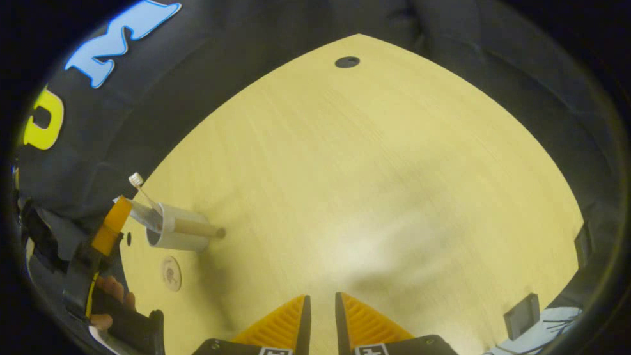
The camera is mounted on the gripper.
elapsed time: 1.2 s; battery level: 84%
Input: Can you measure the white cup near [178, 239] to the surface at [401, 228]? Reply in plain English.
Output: The actual distance between the white cup near [178, 239] and the surface at [401, 228] is close to 13.0 inches.
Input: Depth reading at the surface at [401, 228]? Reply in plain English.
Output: In this image, the depth of the surface at [401, 228] is roughly 9.4 inches.
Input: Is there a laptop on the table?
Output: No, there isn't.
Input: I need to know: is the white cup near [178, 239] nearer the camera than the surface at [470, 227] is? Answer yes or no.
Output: No.
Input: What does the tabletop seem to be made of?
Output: It seems to be made of light-coloured wood or a wood-look laminate.
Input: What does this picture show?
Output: A wide-angle view looks down on a pale tabletop with a white cup holding a few thin items, a small round disc nearby, and orange-and-black gripper fingers at the bottom edge.
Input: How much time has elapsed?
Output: The elapsed time is 1.2 s.
